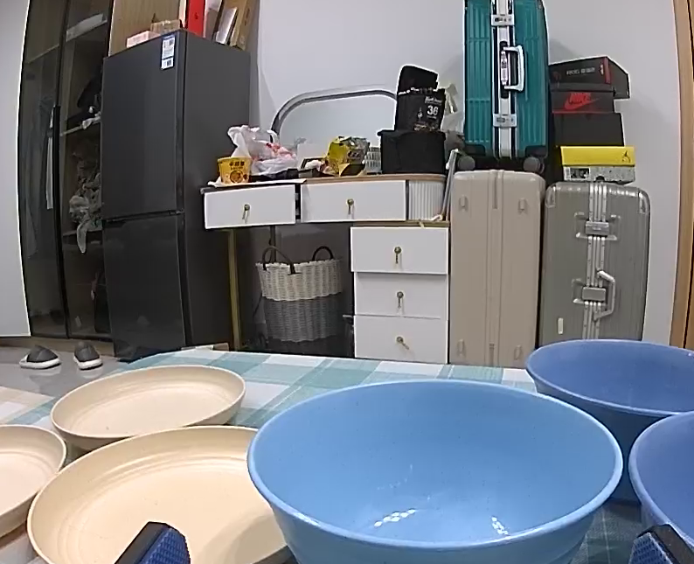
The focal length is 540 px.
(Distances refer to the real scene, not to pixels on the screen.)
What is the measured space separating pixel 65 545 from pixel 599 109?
1.888 m

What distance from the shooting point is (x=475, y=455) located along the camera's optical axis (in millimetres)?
283

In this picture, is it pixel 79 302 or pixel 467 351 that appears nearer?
pixel 467 351

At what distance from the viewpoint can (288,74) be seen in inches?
92.42

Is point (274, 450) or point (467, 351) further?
point (467, 351)

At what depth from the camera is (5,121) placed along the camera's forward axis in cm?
263.1

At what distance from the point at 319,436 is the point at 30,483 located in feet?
0.816

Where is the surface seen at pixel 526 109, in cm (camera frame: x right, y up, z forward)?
(57.6, 59.4, 165.6)

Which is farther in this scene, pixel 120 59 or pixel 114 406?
pixel 120 59

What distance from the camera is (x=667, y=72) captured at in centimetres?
180.4

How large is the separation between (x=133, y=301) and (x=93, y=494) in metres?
2.114

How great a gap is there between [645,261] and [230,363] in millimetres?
1355

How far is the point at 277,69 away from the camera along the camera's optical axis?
7.747 feet

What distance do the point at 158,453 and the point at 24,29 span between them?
3.264 meters

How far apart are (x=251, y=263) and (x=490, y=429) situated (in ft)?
6.771

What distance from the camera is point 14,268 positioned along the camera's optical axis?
8.974 feet

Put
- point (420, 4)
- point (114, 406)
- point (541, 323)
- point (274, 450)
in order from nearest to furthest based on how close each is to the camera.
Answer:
point (274, 450), point (114, 406), point (541, 323), point (420, 4)

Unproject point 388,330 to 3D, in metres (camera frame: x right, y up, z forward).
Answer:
(0.148, -0.174, 1.896)

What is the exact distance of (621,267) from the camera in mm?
1510

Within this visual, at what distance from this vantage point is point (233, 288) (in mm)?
2211

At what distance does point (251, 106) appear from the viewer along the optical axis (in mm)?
2438

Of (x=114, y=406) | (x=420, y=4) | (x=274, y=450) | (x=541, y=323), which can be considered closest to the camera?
(x=274, y=450)

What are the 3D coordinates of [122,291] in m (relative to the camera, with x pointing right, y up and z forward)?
(-1.025, -0.011, 2.300)
